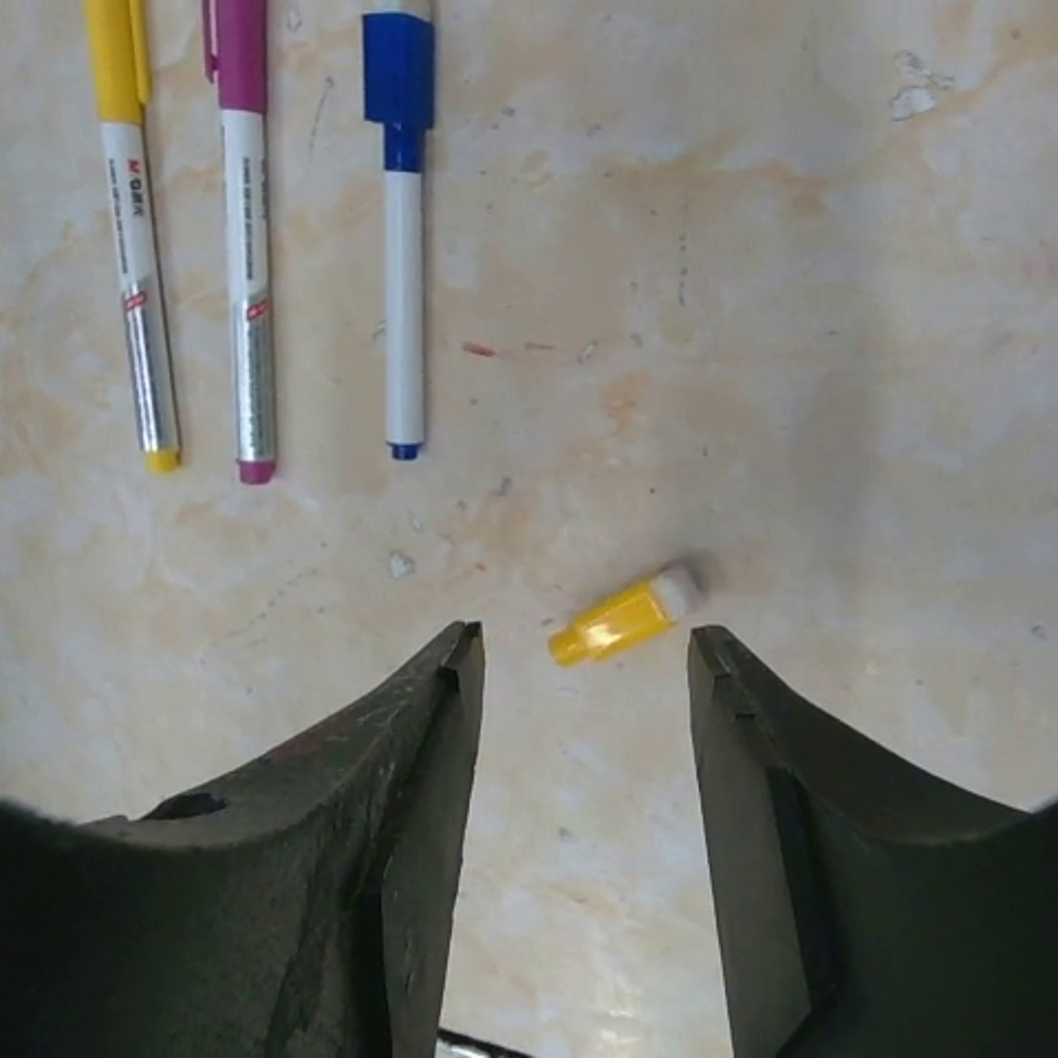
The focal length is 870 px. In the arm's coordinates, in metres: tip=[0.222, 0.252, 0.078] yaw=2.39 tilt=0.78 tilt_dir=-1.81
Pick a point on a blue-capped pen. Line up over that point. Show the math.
Blue-capped pen: at (397, 34)
Going straight down, the gripper lands at: (711, 568)
Gap right in the picture ≈ -0.072 m
Gap up in the picture ≈ 0.121 m
Picture right, in the arm's axes = (cos(yaw), sin(yaw)) = (cos(2.39), sin(2.39)) = (-0.731, 0.683)
Picture up, in the arm's axes = (-sin(yaw), cos(yaw)) = (-0.683, -0.731)
Move = gap right * picture right + gap up * picture up = -0.072 * (-0.731, 0.683) + 0.121 * (-0.683, -0.731) = (-0.030, -0.138) m
New position = tip + move = (0.222, 0.252) + (-0.030, -0.138) = (0.192, 0.114) m
Length of the move = sqrt((-0.030)^2 + (-0.138)^2) = 0.141 m
Lined up before moving (within 0.02 m)? 0.141 >= 0.02, so no
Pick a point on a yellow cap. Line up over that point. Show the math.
Yellow cap: at (128, 60)
Going straight down, the gripper lands at: (711, 568)
Gap right in the picture ≈ -0.165 m
Gap up in the picture ≈ 0.128 m
Picture right, in the arm's axes = (cos(yaw), sin(yaw)) = (cos(2.39), sin(2.39)) = (-0.731, 0.683)
Picture up, in the arm's axes = (-sin(yaw), cos(yaw)) = (-0.683, -0.731)
Move = gap right * picture right + gap up * picture up = -0.165 * (-0.731, 0.683) + 0.128 * (-0.683, -0.731) = (0.033, -0.206) m
New position = tip + move = (0.222, 0.252) + (0.033, -0.206) = (0.255, 0.046) m
Length of the move = sqrt(0.033^2 + (-0.206)^2) = 0.209 m
Lined up before moving (within 0.02 m)? 0.209 >= 0.02, so no
